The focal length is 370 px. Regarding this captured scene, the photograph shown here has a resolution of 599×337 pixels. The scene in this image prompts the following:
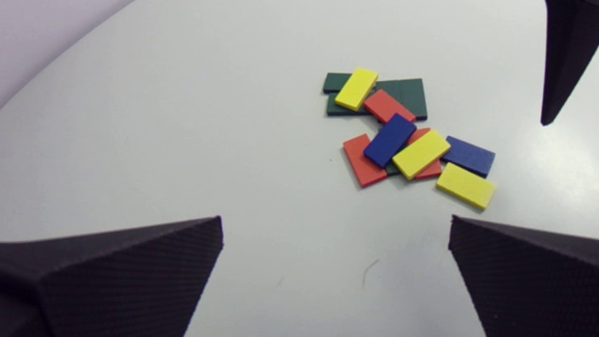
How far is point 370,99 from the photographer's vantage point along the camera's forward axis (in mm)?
300

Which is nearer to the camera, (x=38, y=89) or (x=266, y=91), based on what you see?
(x=266, y=91)

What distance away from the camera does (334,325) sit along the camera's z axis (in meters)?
0.23

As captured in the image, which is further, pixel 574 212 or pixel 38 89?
pixel 38 89

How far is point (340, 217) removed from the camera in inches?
10.67

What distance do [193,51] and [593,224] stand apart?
0.44 metres

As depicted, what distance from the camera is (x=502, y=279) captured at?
0.08m

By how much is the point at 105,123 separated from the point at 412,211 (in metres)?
0.35

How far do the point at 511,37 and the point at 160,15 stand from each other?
462 millimetres

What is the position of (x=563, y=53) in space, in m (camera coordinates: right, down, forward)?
(0.128, -0.054, 0.138)

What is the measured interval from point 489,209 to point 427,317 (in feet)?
0.30

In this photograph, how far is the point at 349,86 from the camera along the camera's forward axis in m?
0.31

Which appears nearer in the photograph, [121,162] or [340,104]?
[340,104]

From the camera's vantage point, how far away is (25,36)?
1.579ft

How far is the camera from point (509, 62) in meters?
0.29

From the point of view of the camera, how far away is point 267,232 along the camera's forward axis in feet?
0.92

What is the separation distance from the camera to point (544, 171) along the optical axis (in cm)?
24.1

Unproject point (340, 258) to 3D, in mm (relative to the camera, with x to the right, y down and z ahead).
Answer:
(28, 65, 256)

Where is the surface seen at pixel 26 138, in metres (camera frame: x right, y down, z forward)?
(-0.415, -0.033, 0.443)

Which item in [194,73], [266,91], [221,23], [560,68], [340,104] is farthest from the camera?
[221,23]

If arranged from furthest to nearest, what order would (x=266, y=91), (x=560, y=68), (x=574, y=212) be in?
(x=266, y=91), (x=574, y=212), (x=560, y=68)

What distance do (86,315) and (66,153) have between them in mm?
426

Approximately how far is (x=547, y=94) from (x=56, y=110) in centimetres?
56.6
